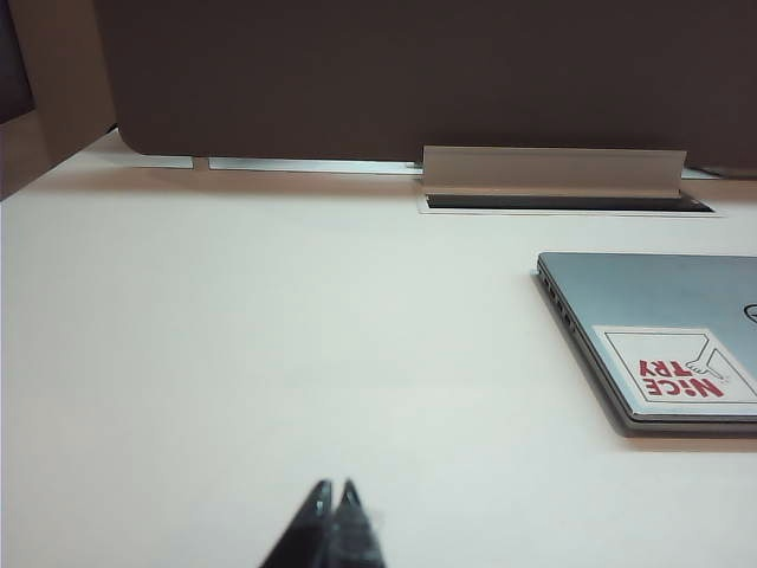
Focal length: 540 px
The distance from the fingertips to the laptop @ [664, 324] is 15 inches.
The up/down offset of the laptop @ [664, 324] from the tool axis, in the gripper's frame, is 6 inches down.
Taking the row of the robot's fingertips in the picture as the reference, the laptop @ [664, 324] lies above it.
